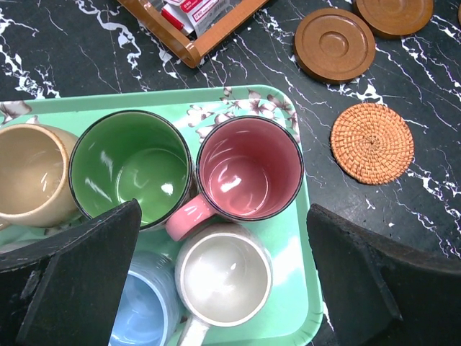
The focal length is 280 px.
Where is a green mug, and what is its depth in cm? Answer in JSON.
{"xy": [132, 155], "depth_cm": 32.4}
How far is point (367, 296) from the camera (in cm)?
8.5
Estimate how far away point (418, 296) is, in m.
0.063
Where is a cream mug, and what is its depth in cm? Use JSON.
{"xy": [36, 197], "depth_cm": 31.2}
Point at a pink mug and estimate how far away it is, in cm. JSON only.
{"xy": [250, 167], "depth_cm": 33.2}
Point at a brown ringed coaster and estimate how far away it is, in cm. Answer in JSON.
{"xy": [372, 138], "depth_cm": 35.8}
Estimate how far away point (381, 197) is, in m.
0.349
